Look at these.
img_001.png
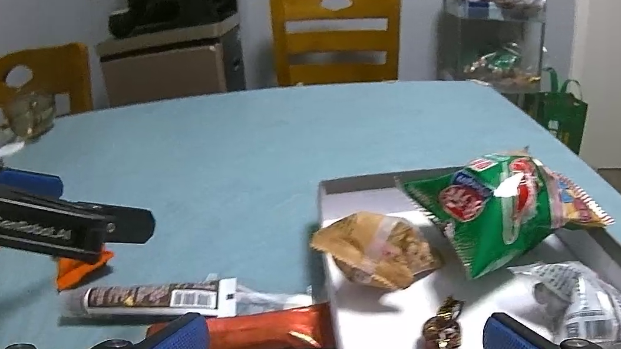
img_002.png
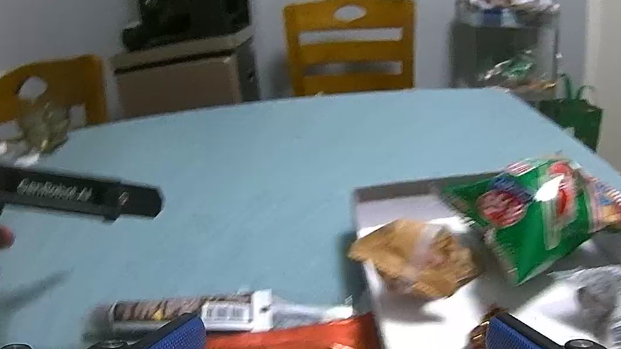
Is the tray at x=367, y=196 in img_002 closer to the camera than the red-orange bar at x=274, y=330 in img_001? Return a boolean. false
